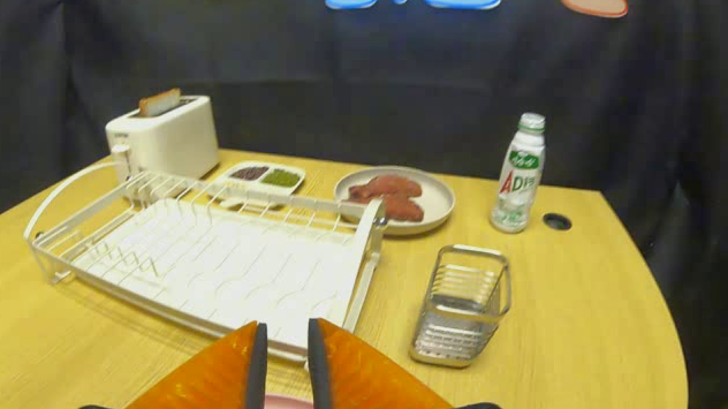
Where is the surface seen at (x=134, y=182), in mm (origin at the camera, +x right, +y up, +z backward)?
(-365, 36, -524)

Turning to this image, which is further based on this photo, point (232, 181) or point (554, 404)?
point (232, 181)

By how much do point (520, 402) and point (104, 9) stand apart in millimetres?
1190

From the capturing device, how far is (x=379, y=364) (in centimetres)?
11.3

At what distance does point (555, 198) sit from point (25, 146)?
1.256 metres

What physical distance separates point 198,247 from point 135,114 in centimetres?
32.1

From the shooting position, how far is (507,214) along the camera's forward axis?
0.560 m

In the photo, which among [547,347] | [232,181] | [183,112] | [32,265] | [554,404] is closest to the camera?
[554,404]

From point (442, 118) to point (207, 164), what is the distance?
0.483 metres

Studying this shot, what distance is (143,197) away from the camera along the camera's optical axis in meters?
0.553

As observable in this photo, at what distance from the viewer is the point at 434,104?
714 millimetres

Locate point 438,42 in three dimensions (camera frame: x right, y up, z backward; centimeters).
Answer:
(15.5, 34.7, -65.1)

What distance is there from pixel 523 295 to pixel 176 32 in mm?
909

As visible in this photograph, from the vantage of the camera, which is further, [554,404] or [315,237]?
[315,237]

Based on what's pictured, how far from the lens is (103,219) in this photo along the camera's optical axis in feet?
1.699

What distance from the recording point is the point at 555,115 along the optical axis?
0.677m

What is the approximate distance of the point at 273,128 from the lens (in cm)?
80.5

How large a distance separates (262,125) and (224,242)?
1.356 feet

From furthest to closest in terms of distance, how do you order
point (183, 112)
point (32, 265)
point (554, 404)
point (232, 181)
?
point (232, 181), point (183, 112), point (32, 265), point (554, 404)

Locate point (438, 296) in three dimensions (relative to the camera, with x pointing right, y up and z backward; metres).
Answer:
(0.088, -0.120, -0.415)

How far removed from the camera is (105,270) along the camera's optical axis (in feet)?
1.326

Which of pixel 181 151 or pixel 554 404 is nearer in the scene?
pixel 554 404

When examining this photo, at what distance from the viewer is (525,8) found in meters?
0.578
